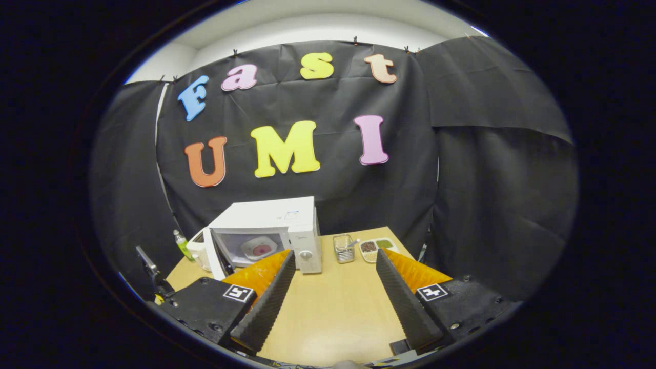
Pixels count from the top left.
Query: How far back from the lens is the surface at [253, 268] in cm?
Result: 10.4 cm
Query: Could you estimate how far the surface at [298, 107] is from the camera in cm?
Result: 79.9 cm
Query: How much distance lies between the surface at [308, 274] and the surface at [243, 102], point to point in cm?
Result: 103.9 cm
Query: What's the depth of the surface at [243, 102] in this frame in cm?
Result: 72.1 cm
Query: Which has the lower depth value, the surface at [396, 224] or the surface at [308, 274]?
Result: the surface at [308, 274]
Query: the camera and the surface at [308, 204] less than 100 cm apart?
Result: yes
Query: Tell me if the surface at [275, 230] is nearer to the camera than 70 cm.
Result: yes
